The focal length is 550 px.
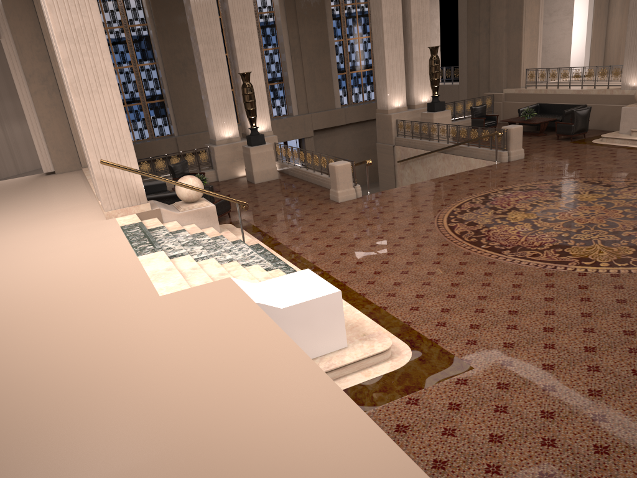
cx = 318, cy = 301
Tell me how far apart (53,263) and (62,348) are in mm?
2788

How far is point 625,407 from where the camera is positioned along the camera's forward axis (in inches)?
185

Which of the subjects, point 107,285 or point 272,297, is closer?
point 272,297

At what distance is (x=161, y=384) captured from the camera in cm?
406

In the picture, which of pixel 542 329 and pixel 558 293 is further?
pixel 558 293

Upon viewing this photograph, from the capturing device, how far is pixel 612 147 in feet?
45.3

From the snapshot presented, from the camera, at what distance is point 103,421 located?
372 centimetres

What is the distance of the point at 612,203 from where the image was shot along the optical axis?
980cm

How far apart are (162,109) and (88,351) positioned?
19189 millimetres

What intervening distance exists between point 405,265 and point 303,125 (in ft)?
54.7

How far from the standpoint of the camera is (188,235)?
855 cm

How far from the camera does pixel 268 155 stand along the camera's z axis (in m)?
14.8

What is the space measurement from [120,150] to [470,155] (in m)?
9.50

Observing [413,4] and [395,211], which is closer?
[395,211]

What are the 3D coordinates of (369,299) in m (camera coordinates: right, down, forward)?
(0.68, -0.04, 7.31)

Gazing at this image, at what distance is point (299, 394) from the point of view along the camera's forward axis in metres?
3.73

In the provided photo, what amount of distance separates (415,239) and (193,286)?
4425mm

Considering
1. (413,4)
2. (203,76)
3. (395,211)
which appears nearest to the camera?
(395,211)

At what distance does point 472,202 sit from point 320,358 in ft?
21.3

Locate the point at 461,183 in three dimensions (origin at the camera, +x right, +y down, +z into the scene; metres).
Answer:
(3.20, -2.65, 12.29)

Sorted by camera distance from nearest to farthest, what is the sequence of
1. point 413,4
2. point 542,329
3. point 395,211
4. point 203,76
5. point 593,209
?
point 542,329, point 593,209, point 395,211, point 203,76, point 413,4

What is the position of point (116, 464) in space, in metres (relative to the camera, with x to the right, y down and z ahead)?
(-1.21, 0.97, 3.28)

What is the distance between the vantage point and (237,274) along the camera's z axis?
7095mm
